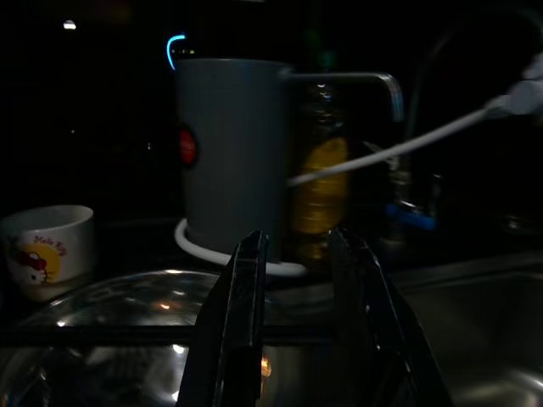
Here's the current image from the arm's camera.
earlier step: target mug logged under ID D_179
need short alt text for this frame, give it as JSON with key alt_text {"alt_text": "Dark view past black gripper jaws toward a grey container, a cartoon mug and shiny metal surfaces"}
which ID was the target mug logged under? D_179
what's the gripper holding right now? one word nothing
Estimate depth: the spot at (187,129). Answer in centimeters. 34 centimetres
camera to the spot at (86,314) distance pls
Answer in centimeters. 21 centimetres
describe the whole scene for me It's a very dark counter by what looks like a sink, seen past two black gripper jaws. A tall grey container with a handle stands in the middle, with a bottle of yellow liquid behind it and a white hose running off to the right. A white cartoon mug is on the left, and shiny round metal is in the foreground.
